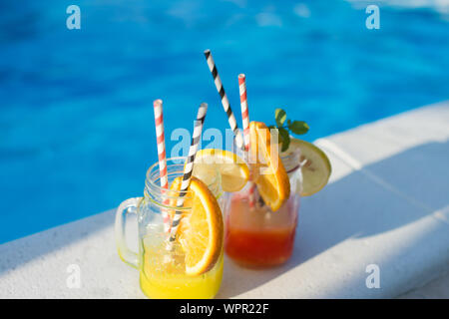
(1) how long the lime slice @ (311, 165) in real life
Tell me briefly.
Solution: It's 55 millimeters long.
